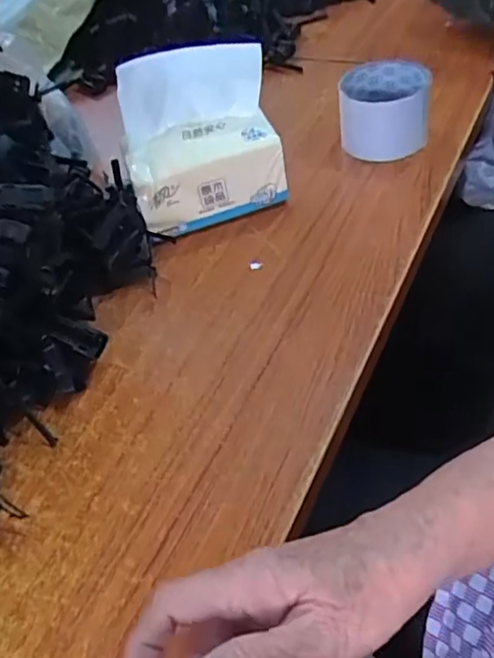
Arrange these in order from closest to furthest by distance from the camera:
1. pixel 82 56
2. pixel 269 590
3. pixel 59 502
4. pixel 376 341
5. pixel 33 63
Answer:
pixel 269 590
pixel 59 502
pixel 376 341
pixel 33 63
pixel 82 56

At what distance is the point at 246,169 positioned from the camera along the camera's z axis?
497 mm

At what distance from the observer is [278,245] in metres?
0.505

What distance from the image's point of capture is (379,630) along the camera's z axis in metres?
0.240

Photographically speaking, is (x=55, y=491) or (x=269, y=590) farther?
(x=55, y=491)

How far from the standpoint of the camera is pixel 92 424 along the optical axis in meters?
0.410

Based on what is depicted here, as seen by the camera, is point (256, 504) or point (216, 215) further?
point (216, 215)

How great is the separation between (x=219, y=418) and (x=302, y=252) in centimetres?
17.4

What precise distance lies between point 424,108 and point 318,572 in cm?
43.6

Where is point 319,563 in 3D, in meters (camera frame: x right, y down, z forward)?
(0.031, 0.100, 0.252)

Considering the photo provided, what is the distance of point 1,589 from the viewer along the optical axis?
0.342 m

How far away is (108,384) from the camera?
1.411 ft

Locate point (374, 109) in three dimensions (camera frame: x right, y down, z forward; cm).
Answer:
(11.5, -19.8, 52.3)

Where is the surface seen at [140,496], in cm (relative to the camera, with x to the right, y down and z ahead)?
(-6.6, 10.5, 36.8)

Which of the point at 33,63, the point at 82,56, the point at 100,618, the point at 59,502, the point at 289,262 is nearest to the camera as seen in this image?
the point at 100,618

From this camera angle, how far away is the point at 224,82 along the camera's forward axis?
1.596ft

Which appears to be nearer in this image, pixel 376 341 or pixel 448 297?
pixel 376 341

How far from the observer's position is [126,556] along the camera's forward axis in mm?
344

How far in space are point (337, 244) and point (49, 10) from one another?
531 millimetres

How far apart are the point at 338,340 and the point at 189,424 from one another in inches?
4.86

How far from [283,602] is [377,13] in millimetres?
757

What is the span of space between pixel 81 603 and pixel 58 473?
0.088m

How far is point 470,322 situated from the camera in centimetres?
69.5
